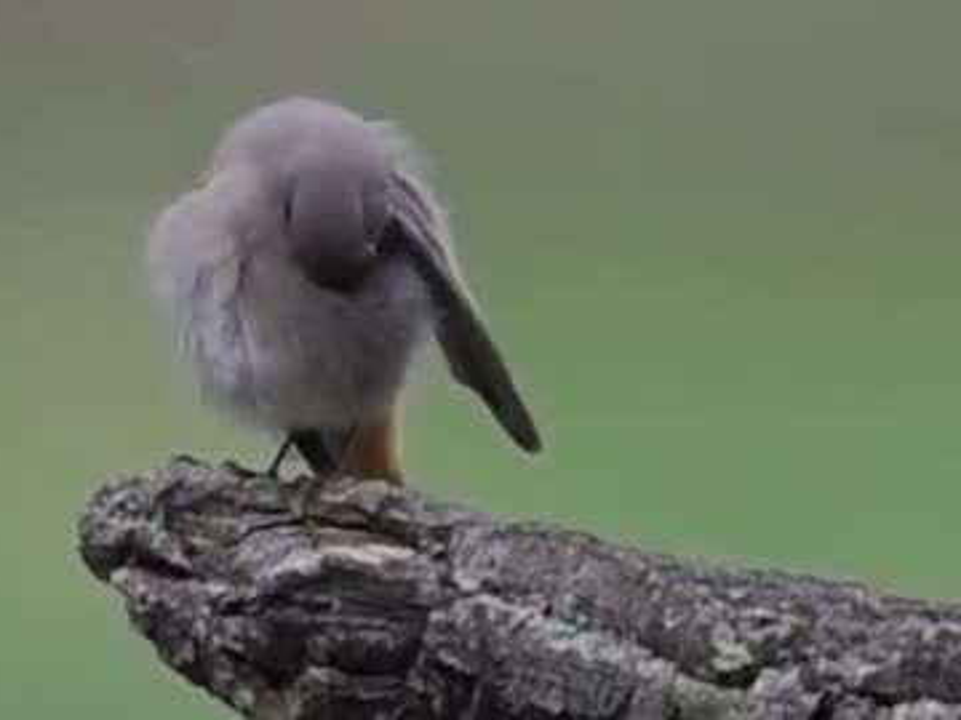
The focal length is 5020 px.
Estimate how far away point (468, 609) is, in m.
1.07
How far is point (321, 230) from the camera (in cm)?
117.9
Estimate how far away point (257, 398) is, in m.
1.21
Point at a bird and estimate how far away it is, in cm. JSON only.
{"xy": [321, 286], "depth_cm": 119.1}
